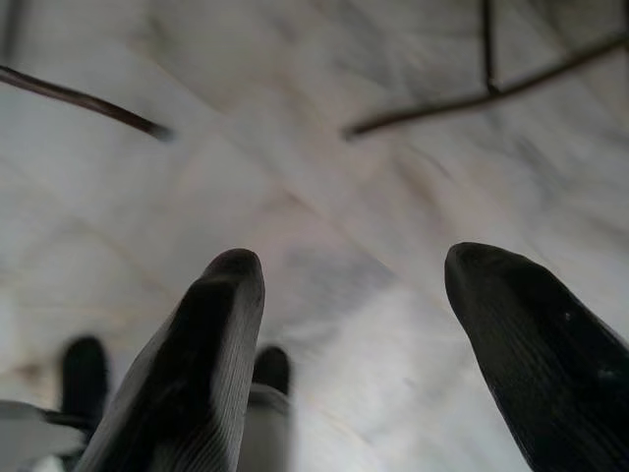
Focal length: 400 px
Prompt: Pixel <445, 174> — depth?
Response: 76.9 centimeters

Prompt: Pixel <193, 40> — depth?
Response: 83.1 centimeters

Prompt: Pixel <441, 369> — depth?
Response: 65.7 centimeters

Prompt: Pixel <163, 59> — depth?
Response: 82.0 centimeters

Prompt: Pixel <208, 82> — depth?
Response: 81.3 centimeters

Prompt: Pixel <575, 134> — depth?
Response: 83.5 centimeters

